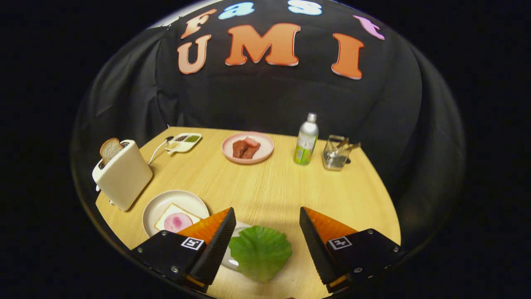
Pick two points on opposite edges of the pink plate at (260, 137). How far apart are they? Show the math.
Actual span ≈ 20.5 cm
Edges: (221, 148), (273, 148)
Span in the image = 273 - 221 = 52 px
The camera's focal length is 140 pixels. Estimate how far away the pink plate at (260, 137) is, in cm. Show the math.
Depth = focal length * actual span / span in the image = 140 * 20.5 / 52 = 55.2 cm
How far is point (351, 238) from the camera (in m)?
0.062
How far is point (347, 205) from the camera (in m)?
0.310
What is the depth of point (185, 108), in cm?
84.7
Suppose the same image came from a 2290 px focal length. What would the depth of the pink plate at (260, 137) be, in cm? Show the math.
Depth = focal length * actual span / span in the image = 2290 * 20.5 / 52 = 902.8 cm
